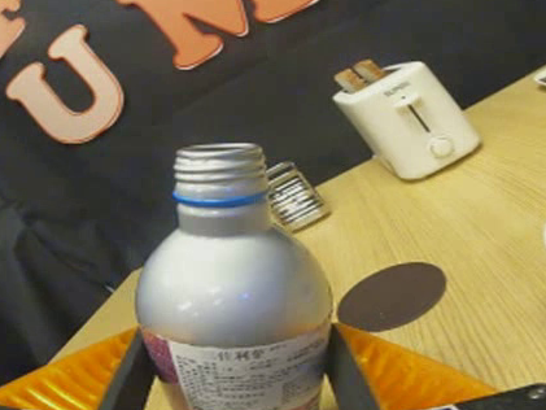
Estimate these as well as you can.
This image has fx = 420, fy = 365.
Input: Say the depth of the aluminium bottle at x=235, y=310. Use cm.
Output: 11.0 cm.
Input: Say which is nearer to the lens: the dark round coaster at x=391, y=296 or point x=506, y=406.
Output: Point x=506, y=406.
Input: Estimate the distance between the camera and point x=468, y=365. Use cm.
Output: 19.2 cm.
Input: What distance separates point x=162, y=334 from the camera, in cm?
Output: 11.5 cm.
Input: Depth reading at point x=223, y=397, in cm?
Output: 11.8 cm.
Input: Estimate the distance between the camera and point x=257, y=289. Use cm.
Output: 11.2 cm.
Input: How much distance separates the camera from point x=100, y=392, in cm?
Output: 9.6 cm.
